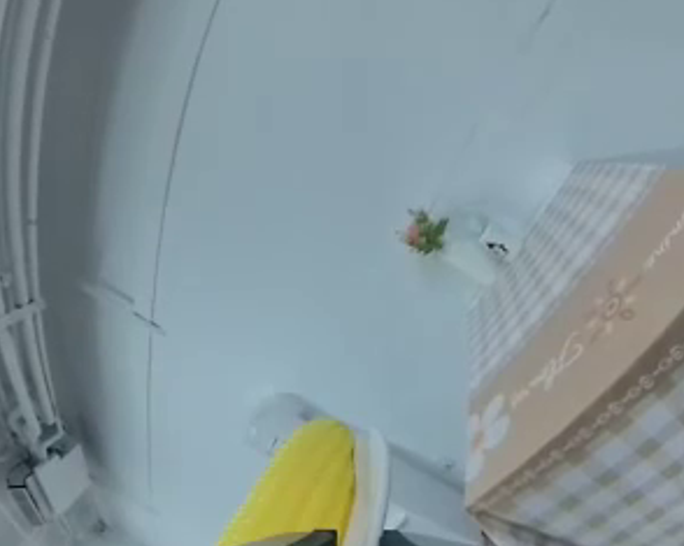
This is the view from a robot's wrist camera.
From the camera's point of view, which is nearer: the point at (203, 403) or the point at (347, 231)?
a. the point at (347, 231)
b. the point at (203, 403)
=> a
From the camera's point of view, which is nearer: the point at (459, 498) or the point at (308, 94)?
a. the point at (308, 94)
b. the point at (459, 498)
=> a
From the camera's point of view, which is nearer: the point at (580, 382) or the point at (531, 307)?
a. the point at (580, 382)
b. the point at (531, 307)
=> a
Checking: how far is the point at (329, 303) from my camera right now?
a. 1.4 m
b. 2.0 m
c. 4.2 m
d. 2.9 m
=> a
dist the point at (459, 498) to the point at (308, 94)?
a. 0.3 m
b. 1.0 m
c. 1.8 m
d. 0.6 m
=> c
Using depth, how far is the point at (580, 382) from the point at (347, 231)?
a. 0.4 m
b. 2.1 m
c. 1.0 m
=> c
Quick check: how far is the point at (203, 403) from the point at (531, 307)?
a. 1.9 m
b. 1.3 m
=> a
